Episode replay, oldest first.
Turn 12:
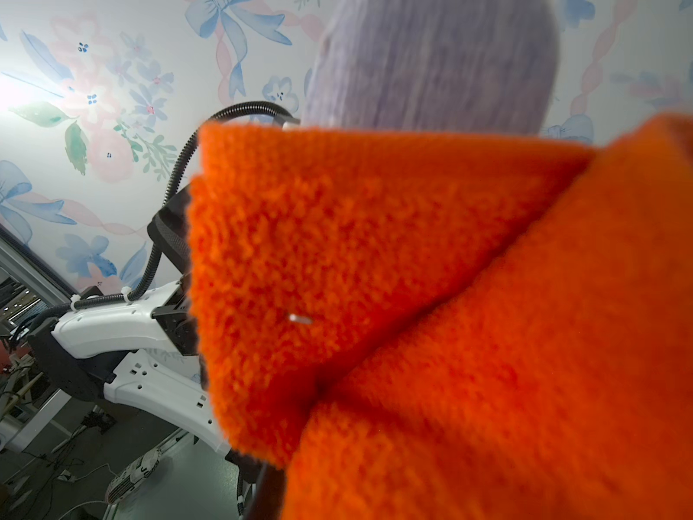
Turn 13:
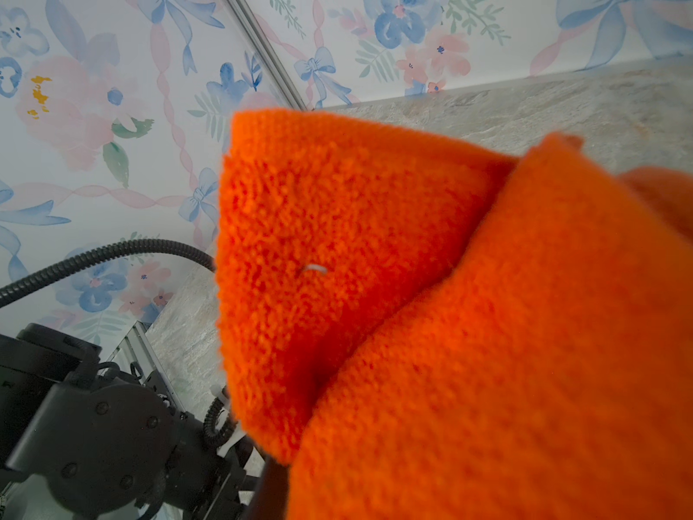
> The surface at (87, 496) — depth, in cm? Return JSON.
{"value_cm": 13.7}
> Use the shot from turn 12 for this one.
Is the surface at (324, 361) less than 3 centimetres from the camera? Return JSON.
{"value": false}
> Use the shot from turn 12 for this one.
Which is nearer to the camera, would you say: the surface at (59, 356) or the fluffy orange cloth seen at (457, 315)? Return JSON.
{"value": "fluffy orange cloth seen at (457, 315)"}
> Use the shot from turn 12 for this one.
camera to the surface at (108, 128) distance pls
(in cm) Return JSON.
{"value_cm": 51.6}
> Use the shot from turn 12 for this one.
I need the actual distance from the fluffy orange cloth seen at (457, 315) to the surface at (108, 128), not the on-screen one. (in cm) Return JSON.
{"value_cm": 71.1}
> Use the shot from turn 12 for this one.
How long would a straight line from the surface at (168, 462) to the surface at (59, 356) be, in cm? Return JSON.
{"value_cm": 51.7}
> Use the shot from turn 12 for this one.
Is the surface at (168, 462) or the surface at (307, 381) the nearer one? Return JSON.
{"value": "surface at (307, 381)"}
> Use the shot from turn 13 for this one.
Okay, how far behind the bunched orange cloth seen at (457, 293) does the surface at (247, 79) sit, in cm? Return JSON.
{"value_cm": 71.4}
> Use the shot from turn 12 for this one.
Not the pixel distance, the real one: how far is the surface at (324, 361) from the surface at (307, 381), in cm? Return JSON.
{"value_cm": 0.6}
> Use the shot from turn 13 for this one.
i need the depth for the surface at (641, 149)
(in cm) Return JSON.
{"value_cm": 37.7}
